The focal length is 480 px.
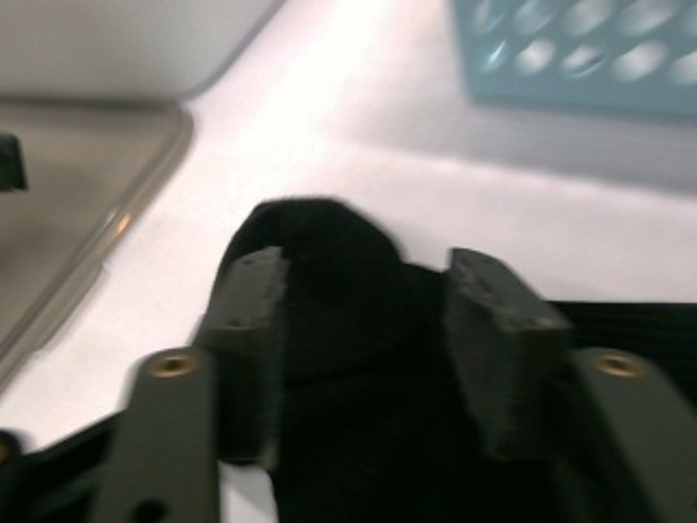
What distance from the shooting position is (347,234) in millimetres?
144

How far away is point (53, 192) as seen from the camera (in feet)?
0.787

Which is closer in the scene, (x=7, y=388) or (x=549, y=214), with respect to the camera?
(x=549, y=214)

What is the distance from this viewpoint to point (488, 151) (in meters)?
0.169

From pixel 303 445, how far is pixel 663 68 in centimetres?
14.3

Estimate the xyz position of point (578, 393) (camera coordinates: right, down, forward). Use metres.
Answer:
(0.031, 0.018, 0.066)

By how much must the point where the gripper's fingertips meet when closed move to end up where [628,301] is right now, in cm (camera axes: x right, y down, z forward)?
(6.8, 0.4, 1.2)

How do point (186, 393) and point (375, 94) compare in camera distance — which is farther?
point (375, 94)

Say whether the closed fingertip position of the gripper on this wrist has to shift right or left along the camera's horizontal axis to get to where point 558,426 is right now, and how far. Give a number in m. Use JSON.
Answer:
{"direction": "right", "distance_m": 0.027}

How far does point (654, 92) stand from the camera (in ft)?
0.481

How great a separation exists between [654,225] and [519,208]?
1.42 inches

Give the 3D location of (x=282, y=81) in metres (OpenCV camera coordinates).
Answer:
(-0.034, -0.091, 0.238)

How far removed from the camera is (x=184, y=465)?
0.049 meters

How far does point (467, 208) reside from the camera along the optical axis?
0.518 feet

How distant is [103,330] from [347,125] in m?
0.127

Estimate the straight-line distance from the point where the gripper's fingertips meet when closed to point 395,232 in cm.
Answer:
5.2

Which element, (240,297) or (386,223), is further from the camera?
(386,223)

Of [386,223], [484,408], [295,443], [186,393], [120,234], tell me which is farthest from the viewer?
[120,234]

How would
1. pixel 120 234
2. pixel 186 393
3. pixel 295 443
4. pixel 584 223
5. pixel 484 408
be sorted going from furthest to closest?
pixel 120 234 > pixel 584 223 > pixel 295 443 > pixel 484 408 > pixel 186 393

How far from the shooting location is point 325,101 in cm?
21.7

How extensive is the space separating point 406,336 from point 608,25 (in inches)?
4.17

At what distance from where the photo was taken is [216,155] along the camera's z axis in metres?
0.218

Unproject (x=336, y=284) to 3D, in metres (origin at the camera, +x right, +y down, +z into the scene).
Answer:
(-0.004, 0.006, 0.134)

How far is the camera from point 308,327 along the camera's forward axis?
12.7cm

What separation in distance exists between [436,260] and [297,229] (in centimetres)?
4.4

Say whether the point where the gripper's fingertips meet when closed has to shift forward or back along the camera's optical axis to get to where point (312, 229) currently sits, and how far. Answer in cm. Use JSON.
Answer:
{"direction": "forward", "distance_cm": 3.3}

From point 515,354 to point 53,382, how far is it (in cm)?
16.6
